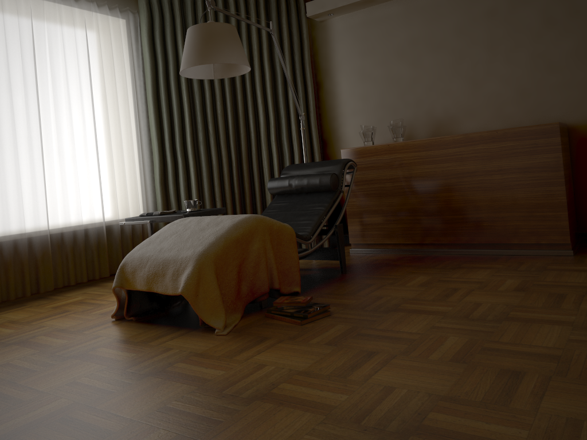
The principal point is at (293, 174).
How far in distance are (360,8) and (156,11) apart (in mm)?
1823

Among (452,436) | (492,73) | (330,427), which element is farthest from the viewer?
(492,73)

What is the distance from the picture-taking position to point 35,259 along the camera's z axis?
362 centimetres

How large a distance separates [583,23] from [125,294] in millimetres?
3572

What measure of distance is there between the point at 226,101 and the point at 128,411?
3.32 meters

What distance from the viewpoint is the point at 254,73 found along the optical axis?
4675mm

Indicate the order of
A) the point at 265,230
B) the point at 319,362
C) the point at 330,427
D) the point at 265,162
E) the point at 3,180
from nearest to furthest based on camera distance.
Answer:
the point at 330,427 < the point at 319,362 < the point at 265,230 < the point at 3,180 < the point at 265,162

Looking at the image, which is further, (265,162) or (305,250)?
(265,162)

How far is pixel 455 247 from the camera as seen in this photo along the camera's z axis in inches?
151

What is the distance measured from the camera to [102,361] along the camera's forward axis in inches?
83.7

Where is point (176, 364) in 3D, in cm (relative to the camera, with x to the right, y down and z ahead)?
(-46, 75, 201)

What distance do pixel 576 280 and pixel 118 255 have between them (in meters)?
3.30

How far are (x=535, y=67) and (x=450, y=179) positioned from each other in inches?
42.0

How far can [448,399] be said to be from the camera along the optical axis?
150 cm

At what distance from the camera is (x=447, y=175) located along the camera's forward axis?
382 cm

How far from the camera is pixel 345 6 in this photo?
14.8ft

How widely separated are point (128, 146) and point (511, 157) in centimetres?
306

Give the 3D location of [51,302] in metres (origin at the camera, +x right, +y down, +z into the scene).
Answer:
(-1.65, 0.87, 3.45)

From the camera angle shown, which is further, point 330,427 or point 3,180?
point 3,180

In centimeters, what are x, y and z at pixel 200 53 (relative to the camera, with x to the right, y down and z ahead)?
(-56, -72, 302)

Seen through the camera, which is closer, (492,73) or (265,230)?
(265,230)

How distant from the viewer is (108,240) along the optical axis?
13.6ft

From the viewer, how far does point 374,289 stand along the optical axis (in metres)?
2.96
